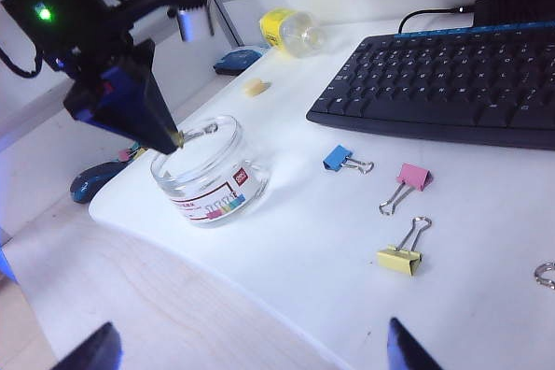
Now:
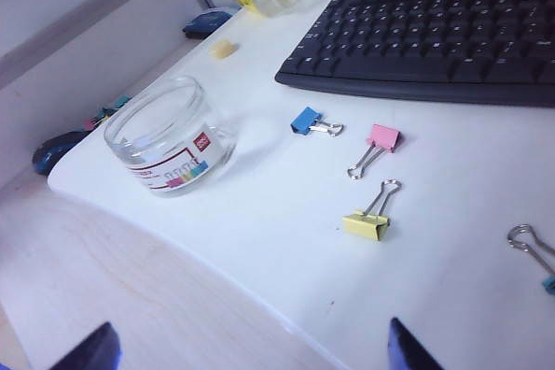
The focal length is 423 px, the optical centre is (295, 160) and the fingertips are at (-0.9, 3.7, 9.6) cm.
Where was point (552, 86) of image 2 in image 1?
out of view
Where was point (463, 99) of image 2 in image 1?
[488, 142]
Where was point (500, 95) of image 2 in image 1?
[524, 139]
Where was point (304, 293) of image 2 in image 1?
[341, 323]
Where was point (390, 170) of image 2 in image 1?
[420, 207]
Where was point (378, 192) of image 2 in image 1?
[409, 228]
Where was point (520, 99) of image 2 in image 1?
[543, 143]
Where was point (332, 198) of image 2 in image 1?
[365, 233]
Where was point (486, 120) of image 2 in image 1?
[511, 163]
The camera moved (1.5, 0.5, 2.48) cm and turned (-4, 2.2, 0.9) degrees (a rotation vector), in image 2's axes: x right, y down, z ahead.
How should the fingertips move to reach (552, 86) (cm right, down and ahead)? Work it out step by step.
Match in image 1: out of view, so can't triangulate
Depth by eye ~ 27.0 cm
Right of the camera = (x - centre x) * depth / focal length = (552 - 295) * 27.0 / 423 = 16.4 cm
Down from the camera = (y - centre y) * depth / focal length = (86 - 160) * 27.0 / 423 = -4.7 cm
Offset = (right, down, depth) - fingertips = (16.4, -4.7, 27.0) - (-0.9, 3.7, 9.6) = (17.3, -8.4, 17.4) cm
If I closed now, would that point be between the fingertips? no
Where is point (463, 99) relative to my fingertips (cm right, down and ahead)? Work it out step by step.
Match in image 1: (488, 142)
Lens distortion: small
Corrected for the turn = (488, 142) rotated by (4, -2.2, -0.9) degrees = (469, 110)
Parallax in y = 110 - 99 = 11 px
Pixels from centre = 110 - 160 = -50 px
Depth = (focal length * move down - pixels from centre * move ahead) / parallax = (423 * 0.5 - (-50) * 2.48) / 11 = (211.5 - (-124)) / 11 = 335.5 / 11 = 30.5 cm
Right of the camera ~ 12.0 cm
Down from the camera ~ -4.3 cm
Offset = (right, down, depth) - fingertips = (12.0, -4.3, 30.5) - (-0.9, 3.7, 9.6) = (12.9, -8.0, 20.9) cm
If I closed now, would that point be between the fingertips? no
